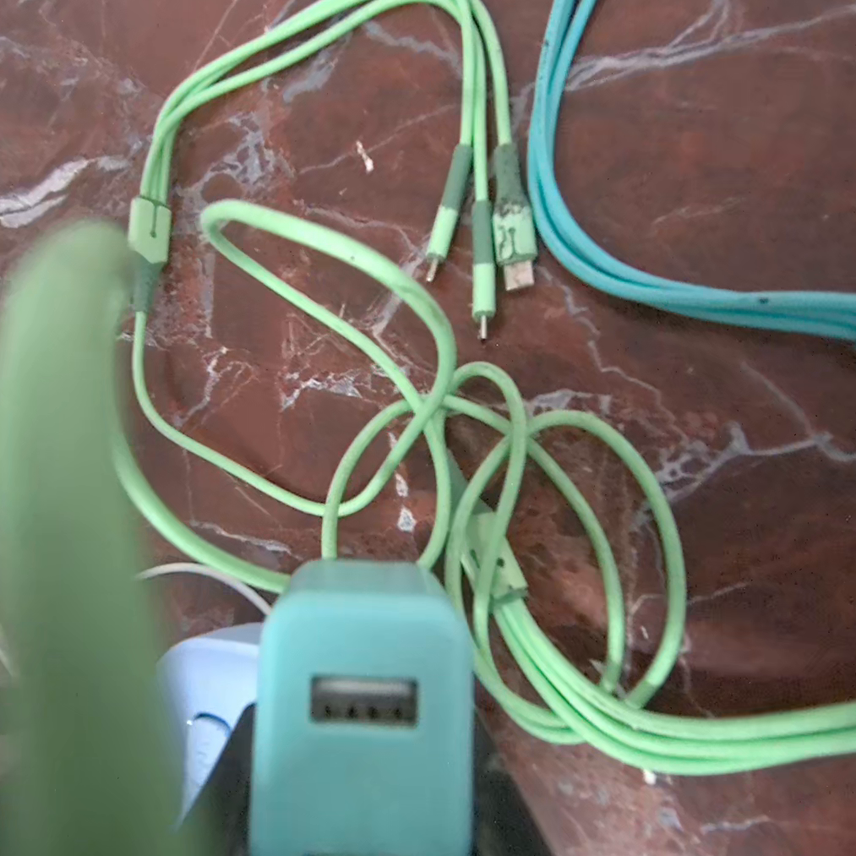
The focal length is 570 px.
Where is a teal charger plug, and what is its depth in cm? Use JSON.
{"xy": [363, 710], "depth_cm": 6.7}
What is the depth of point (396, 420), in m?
0.175
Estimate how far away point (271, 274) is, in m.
0.202
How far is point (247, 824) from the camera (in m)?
0.072
